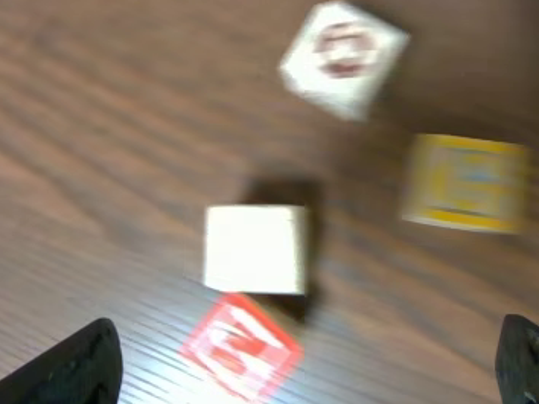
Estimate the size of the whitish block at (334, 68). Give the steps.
True span ≈ 3.8 cm
Endpoints: (316, 103), (366, 12)
Span in the image = √((366 − 316)² + (103 − 12)²) = 104 px
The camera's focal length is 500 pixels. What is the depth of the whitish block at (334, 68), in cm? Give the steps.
Distance from the camera = focal length × true span / span in the image = 500 × 3.8 / 104 = 18.3 cm
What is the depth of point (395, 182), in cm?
20.3
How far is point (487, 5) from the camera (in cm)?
20.7
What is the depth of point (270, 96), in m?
0.212
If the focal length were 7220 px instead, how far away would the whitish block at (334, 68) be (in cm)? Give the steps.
Distance from the camera = focal length × true span / span in the image = 7220 × 3.8 / 104 = 263.8 cm
